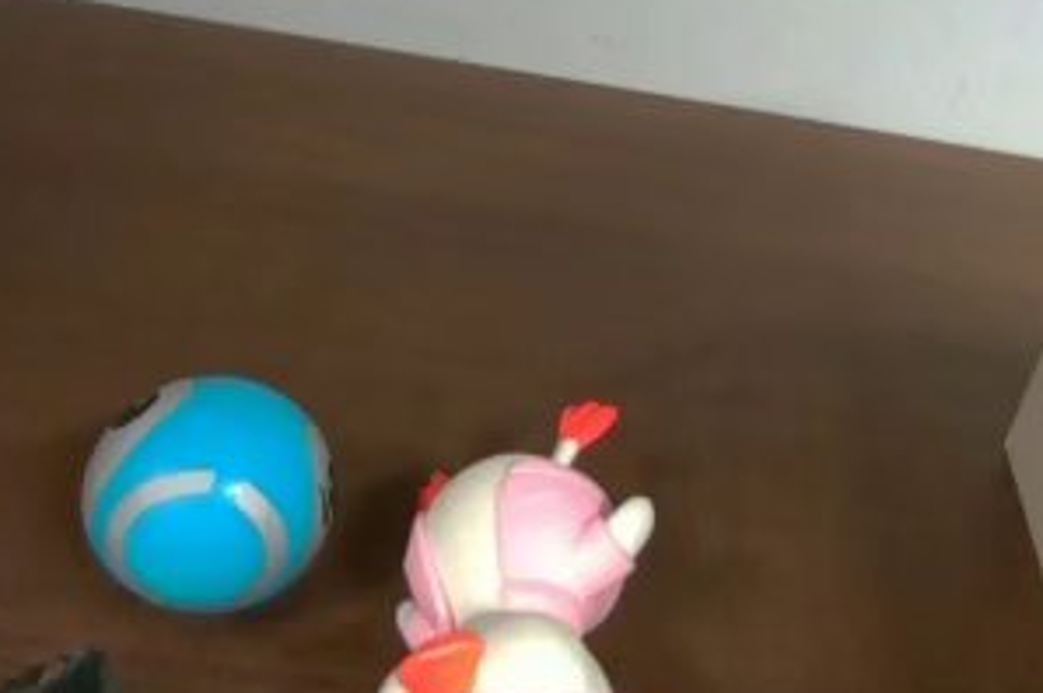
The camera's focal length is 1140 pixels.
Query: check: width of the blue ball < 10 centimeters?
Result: yes
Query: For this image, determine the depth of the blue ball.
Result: It's roughly 26.6 centimeters from the lens.
